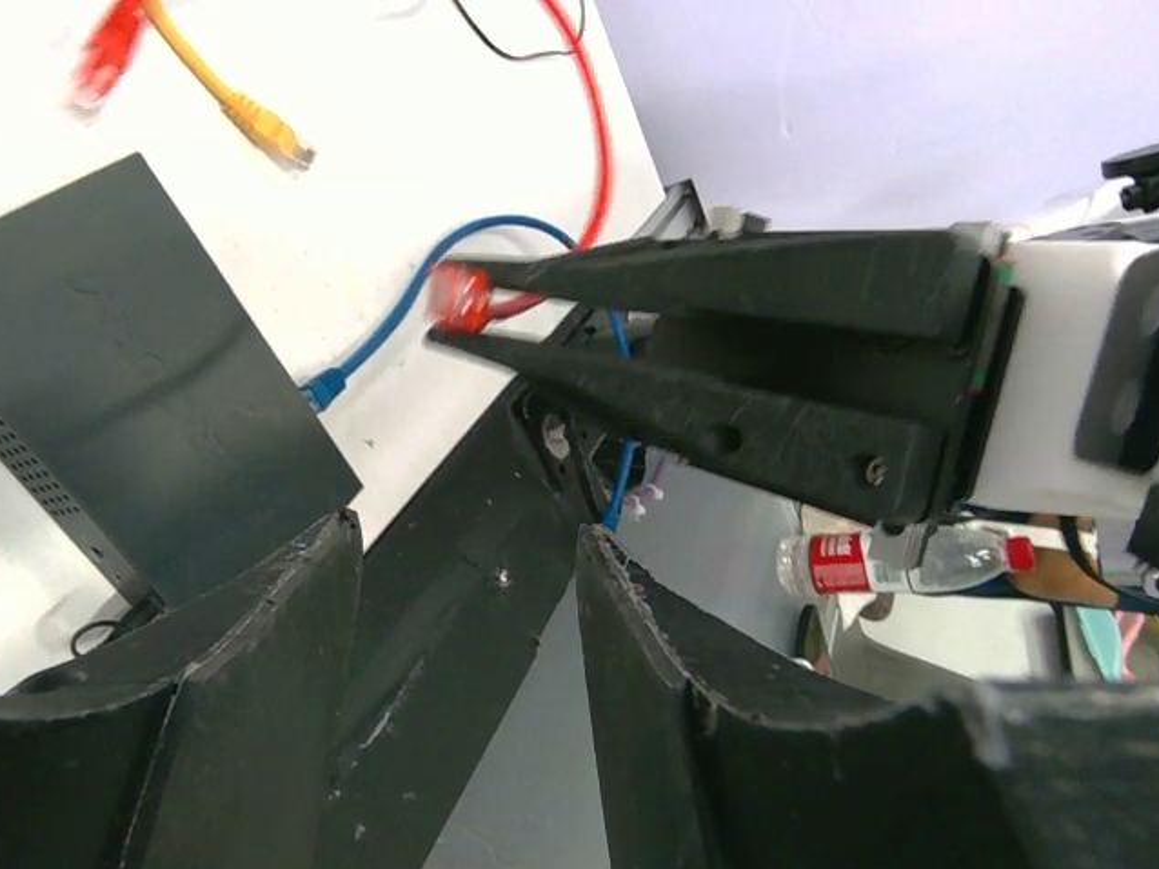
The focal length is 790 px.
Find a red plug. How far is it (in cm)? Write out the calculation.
Position in the image: (460, 286)
Opposite edges: (460, 266), (460, 331)
Apparent size = 331 - 266 = 65 px
Real size ≈ 1.6 cm
Depth = focal length × real size / apparent size = 790 × 1.6 / 65 = 19.4 cm
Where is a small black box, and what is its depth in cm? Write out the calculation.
Position in the image: (69, 322)
Opposite edges: (4, 463), (239, 305)
Apparent size = √((239 - 4)² + (463 - 305)²) = 283 px
Real size ≈ 10.0 cm
Depth = focal length × real size / apparent size = 790 × 10.0 / 283 = 27.9 cm
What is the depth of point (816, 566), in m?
0.803
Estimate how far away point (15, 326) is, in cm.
24.0
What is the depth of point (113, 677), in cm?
7.4
